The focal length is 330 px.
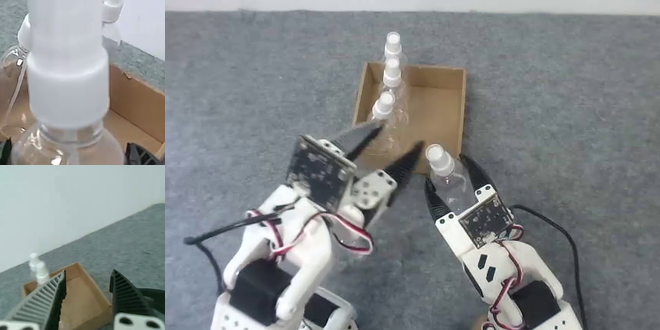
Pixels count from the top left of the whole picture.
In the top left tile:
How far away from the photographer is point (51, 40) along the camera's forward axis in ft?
0.277

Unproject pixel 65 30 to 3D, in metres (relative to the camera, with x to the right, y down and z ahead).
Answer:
(-0.004, -0.013, 0.083)

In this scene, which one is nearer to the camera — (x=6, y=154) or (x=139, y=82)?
(x=6, y=154)

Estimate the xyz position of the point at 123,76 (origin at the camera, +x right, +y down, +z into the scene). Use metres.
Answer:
(0.042, -0.006, 0.342)

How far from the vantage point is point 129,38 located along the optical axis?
496 mm

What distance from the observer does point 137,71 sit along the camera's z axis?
1.461ft

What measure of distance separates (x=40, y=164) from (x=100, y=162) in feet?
0.063

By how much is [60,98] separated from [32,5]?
0.026 metres

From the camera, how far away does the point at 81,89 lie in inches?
3.57

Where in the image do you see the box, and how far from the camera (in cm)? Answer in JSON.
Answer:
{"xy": [148, 115], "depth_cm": 34.0}

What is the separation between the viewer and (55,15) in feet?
0.266

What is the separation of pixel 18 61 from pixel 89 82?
6.15 inches

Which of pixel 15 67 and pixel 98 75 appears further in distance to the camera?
pixel 15 67

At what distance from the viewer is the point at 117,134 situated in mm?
340

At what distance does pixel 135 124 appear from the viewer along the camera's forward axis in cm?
35.5

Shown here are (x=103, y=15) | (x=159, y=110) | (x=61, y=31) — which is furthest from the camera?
(x=159, y=110)

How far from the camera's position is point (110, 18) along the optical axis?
0.288 meters
